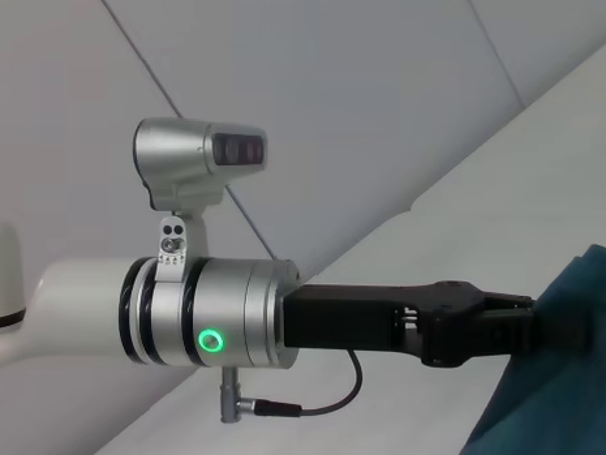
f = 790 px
Operator: Tell me how far into the scene the point at (69, 48) sits, measured from the camera. Roughly is fine. Say it as you would aloud.
Robot: eighty centimetres
Operator: Of the two, the point at (518, 24) and the point at (76, 56), which one is farther back?
Robot: the point at (518, 24)
Operator: Range to the point at (125, 162)? Roughly is fine. Say it as you would aloud.
Robot: eighty-two centimetres
Operator: What's the length of the vector from the point at (331, 120) to the point at (125, 162)? Roughly is fine. Say it as you would aloud.
Robot: twenty-four centimetres
Operator: Can you estimate how far the point at (571, 120) is from the point at (76, 56)? Roughly is fine. Say it as you would aloud.
Robot: fifty-two centimetres
